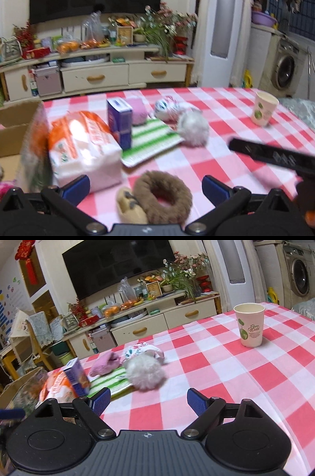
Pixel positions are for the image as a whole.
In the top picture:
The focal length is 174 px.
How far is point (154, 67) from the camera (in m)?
1.36
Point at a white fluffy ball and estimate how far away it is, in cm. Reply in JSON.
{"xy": [192, 128], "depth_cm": 29.6}
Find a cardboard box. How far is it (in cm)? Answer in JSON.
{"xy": [2, 122], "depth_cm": 22.2}
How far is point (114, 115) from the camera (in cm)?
24.1
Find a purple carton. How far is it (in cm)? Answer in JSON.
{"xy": [120, 122], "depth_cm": 23.8}
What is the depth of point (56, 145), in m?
0.20
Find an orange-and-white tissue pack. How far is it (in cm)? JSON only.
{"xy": [82, 147], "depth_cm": 20.2}
